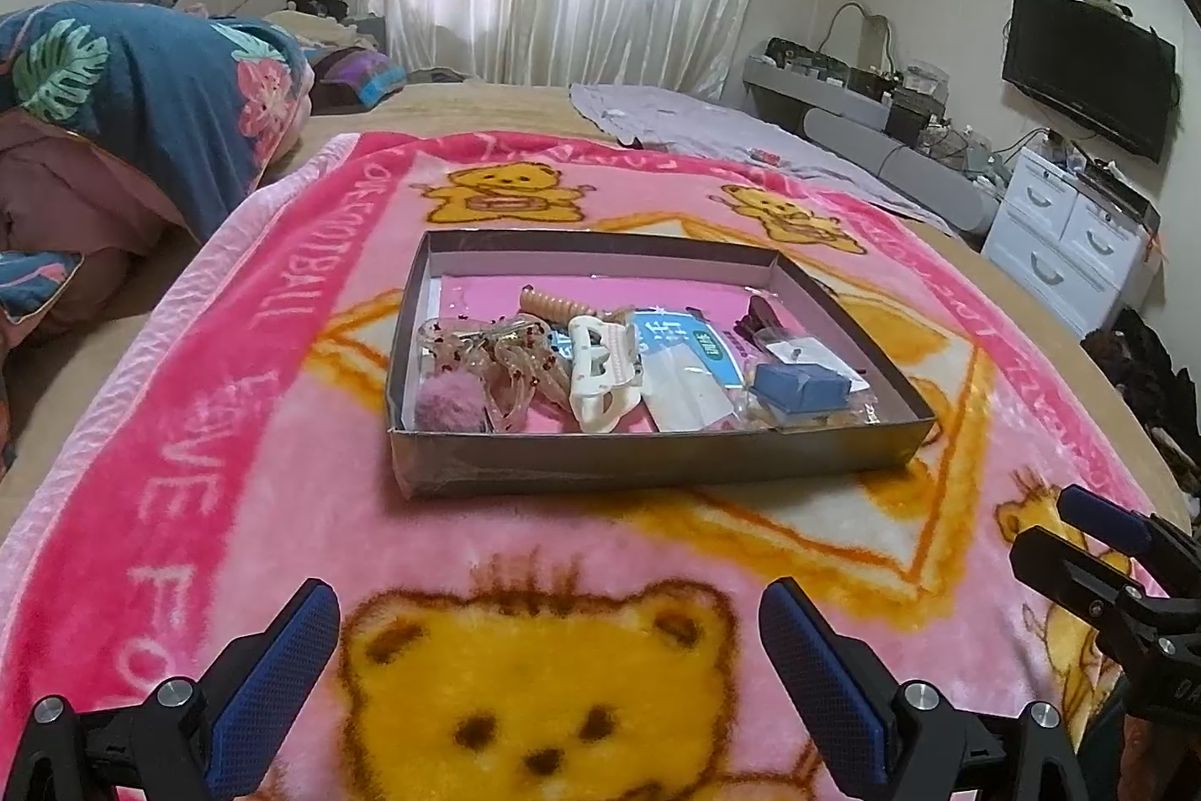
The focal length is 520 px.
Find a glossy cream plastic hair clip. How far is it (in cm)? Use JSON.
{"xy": [600, 371], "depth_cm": 25.9}
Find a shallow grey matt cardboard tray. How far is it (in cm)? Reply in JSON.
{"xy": [632, 464], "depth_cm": 22.5}
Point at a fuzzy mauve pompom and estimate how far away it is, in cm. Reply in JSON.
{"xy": [447, 405], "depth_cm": 22.3}
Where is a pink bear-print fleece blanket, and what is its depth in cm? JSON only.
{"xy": [209, 448], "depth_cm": 24.2}
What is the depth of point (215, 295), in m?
0.35
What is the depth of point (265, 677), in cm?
7.4
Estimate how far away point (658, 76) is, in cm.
228.1
